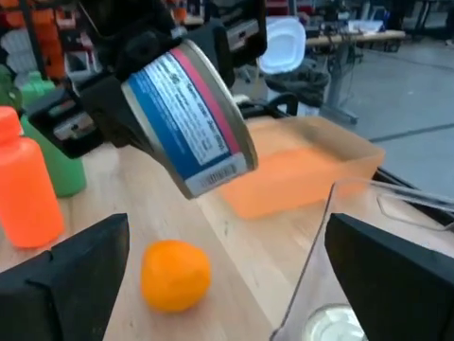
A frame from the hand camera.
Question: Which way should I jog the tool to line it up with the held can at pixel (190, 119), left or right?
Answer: left

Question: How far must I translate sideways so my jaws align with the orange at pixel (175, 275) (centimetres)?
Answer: left by 3.2 centimetres

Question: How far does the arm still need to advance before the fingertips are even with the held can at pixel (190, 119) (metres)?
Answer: about 0.046 metres

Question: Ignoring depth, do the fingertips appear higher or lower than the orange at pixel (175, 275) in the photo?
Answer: higher

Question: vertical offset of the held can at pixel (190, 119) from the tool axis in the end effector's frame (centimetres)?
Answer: up by 2.9 centimetres

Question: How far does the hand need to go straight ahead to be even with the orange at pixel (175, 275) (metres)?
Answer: about 0.140 metres

